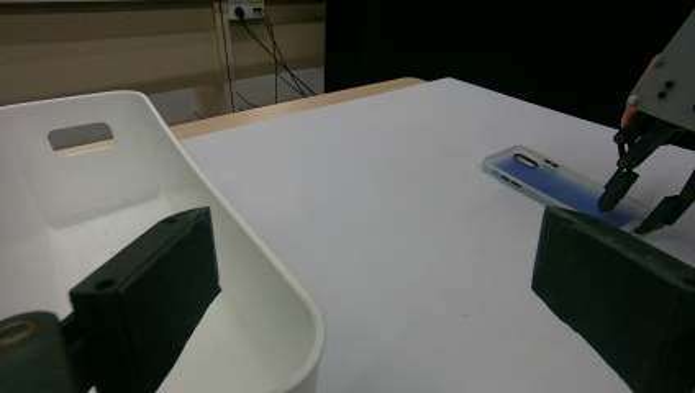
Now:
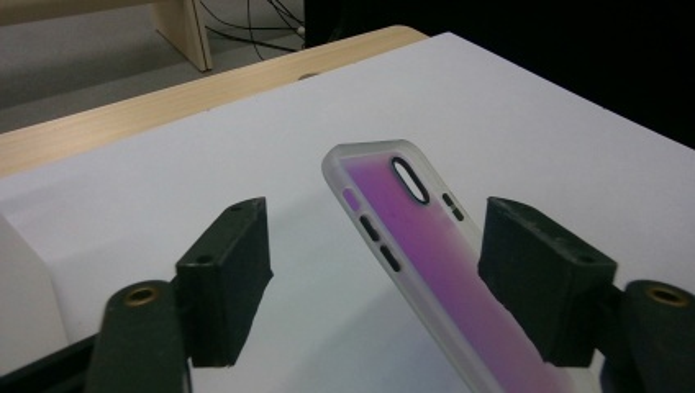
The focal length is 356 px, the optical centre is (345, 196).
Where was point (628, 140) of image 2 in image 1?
[600, 136]
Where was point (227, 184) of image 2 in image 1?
[284, 156]
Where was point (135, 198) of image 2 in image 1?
[219, 162]
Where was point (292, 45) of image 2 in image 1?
hidden
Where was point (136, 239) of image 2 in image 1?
[223, 182]
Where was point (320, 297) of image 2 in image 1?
[361, 213]
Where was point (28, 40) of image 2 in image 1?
hidden
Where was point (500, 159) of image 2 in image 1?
[495, 147]
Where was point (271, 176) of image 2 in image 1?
[317, 153]
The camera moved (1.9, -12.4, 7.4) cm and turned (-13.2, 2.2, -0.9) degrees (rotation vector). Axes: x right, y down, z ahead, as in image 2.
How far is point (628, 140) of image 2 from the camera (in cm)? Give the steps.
In image 1: (600, 136)
Lens distortion: small
With the camera's turn undone = (600, 136) rotated by (13.2, -2.2, 0.9) degrees = (597, 54)
Disparity in y = 54 − 140 = -86 px
Pixels from centre = 54 − 196 = -142 px
Depth = (focal length × move down − pixels from centre × move ahead) / disparity = (356 × (-12.4) − (-142) × 7.4) / (-86) = (-4414.4 − (-1050.8)) / (-86) = -3363.6 / (-86) = 39.1 cm
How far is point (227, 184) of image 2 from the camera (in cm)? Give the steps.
In image 1: (284, 156)
Lens distortion: small
With the camera's turn undone = (284, 156) rotated by (13.2, -2.2, 0.9) degrees = (267, 67)
Disparity in y = 67 − 184 = -117 px
Pixels from centre = 67 − 196 = -129 px
Depth = (focal length × move down − pixels from centre × move ahead) / disparity = (356 × (-12.4) − (-129) × 7.4) / (-117) = (-4414.4 − (-954.6)) / (-117) = -3459.8 / (-117) = 29.6 cm
